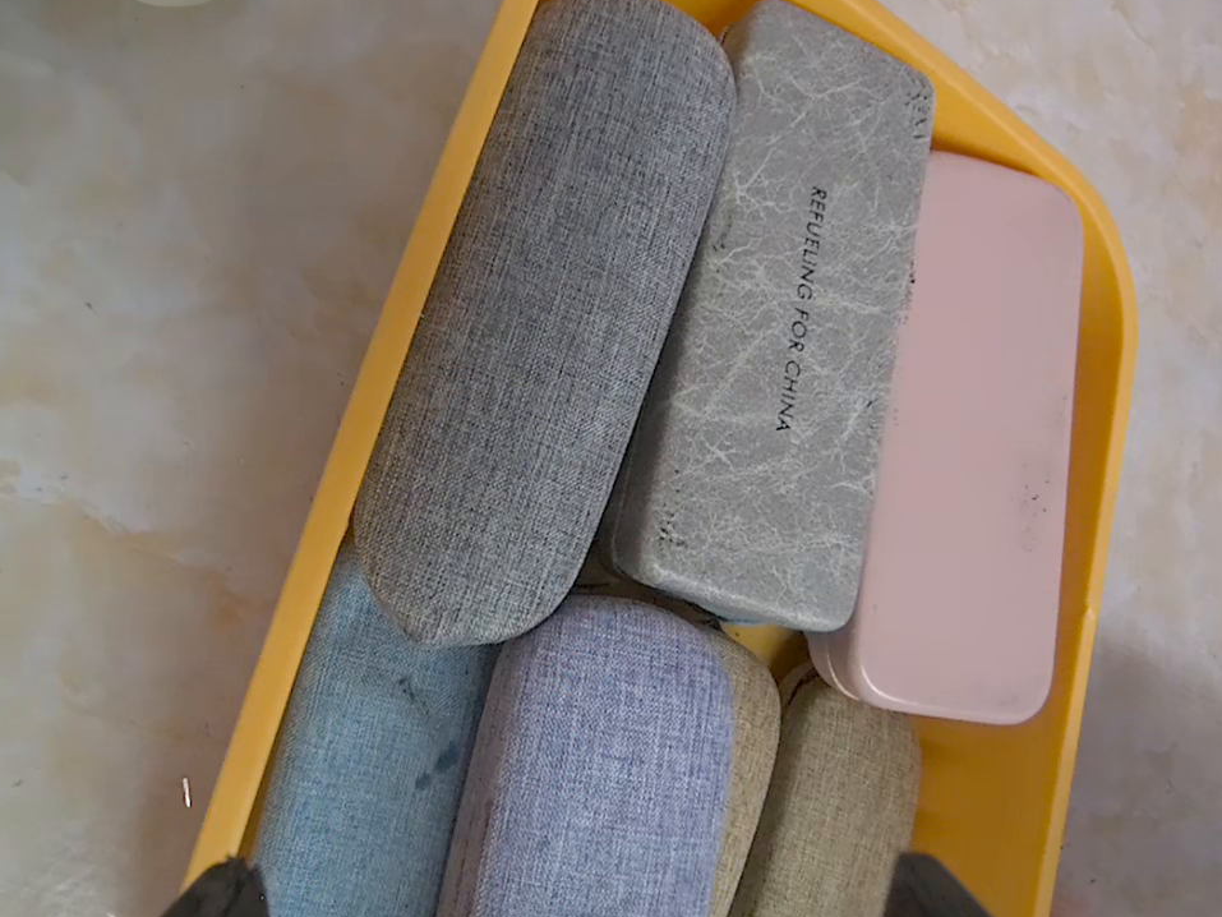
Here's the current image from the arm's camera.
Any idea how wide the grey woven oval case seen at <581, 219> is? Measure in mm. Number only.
55
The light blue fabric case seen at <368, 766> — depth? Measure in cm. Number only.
21.1
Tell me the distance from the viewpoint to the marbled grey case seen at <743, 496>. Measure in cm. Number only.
22.1
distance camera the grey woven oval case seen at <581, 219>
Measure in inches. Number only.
7.9
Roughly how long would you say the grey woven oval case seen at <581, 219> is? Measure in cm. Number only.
15.7
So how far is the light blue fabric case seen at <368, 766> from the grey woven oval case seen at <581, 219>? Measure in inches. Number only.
5.3
